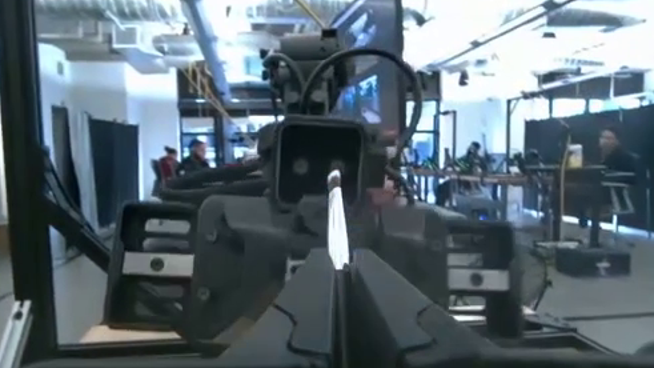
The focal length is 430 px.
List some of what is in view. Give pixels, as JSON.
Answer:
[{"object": "brush", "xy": [334, 226]}]

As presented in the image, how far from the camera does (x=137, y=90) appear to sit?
483.0 centimetres

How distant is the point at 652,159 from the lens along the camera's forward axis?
4521mm

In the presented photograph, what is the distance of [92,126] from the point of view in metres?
4.761

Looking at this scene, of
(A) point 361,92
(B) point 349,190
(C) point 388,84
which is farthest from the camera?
(A) point 361,92

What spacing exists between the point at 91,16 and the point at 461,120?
4141 millimetres

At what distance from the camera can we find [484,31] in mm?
4784

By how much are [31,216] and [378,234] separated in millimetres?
488

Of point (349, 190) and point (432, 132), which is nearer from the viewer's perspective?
point (349, 190)

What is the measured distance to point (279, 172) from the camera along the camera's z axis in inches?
8.35

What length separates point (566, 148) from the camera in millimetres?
4403

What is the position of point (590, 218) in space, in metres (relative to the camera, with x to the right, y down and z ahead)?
(2.550, 0.333, 4.339)

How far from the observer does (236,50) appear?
474.3 centimetres

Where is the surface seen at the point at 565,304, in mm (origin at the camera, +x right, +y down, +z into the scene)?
(1677, 853, 3127)

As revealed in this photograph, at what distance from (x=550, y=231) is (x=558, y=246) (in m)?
0.407

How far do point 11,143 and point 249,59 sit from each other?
4.504m

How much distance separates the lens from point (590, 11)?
473.2cm

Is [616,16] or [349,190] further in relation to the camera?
[616,16]
